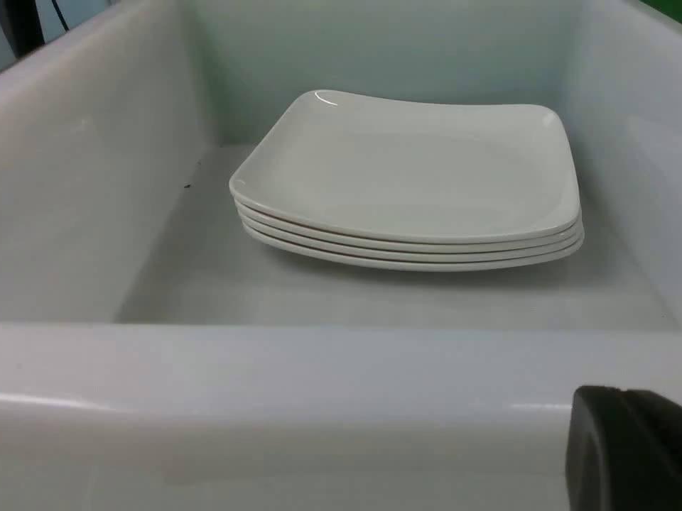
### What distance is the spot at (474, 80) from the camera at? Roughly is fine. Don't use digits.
Sixty centimetres.

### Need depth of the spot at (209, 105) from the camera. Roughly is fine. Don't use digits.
Sixty-two centimetres.

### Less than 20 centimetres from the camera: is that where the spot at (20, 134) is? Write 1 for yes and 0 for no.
0

